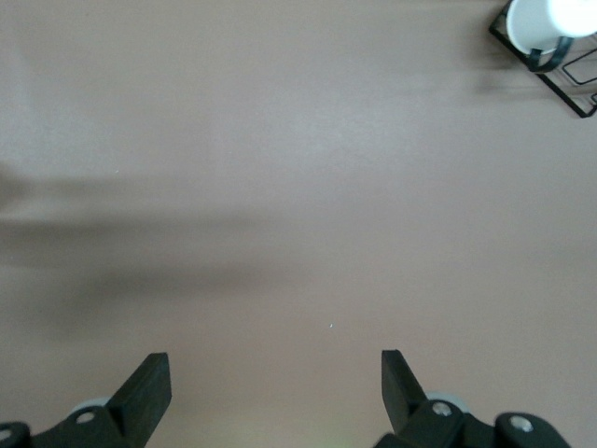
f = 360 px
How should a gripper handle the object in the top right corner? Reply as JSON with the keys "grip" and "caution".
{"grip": "close gently around the handle or the sides", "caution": "lift it slowly so it doesn't catch on the wires around it"}

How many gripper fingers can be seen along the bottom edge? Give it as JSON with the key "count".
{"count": 2}

From the camera's point of view, is point [145, 34] or the table @ [274, 378] farther away?
the table @ [274, 378]

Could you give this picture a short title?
Reaching Over a Nearly Bare Surface

Please report the distance between the lens and point [234, 419]. Answer in cm.
The depth is 65.9 cm.

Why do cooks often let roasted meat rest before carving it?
So it keeps more of its juices

Let me know the depth of point [68, 221]. Answer in cm.
Estimated at 58.2 cm.

